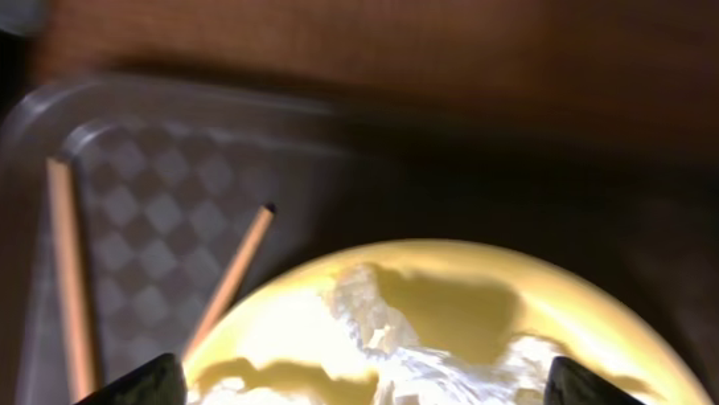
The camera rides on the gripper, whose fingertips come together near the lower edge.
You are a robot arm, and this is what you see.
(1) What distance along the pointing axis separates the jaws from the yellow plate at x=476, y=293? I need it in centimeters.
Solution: 5.2 centimeters
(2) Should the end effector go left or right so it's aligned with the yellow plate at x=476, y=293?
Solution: Right
